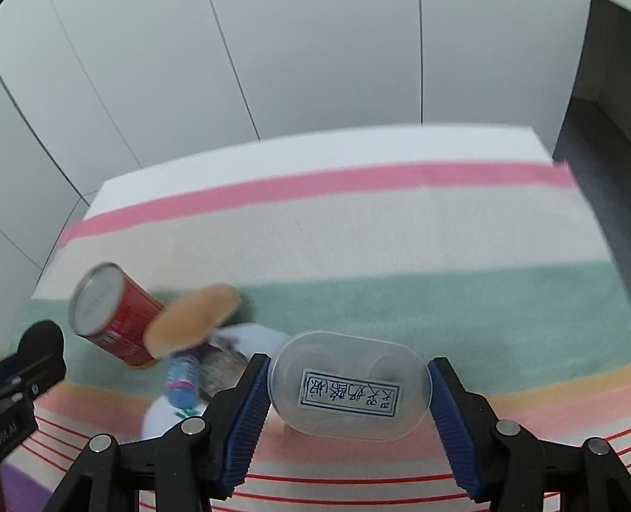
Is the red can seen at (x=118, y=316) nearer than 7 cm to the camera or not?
No
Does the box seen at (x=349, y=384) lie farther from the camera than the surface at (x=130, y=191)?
No
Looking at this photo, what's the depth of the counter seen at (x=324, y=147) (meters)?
0.310 m
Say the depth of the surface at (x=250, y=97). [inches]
32.2 in
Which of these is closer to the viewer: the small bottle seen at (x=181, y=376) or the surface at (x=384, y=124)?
The small bottle seen at (x=181, y=376)
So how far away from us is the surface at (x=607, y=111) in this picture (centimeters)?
96.9 cm
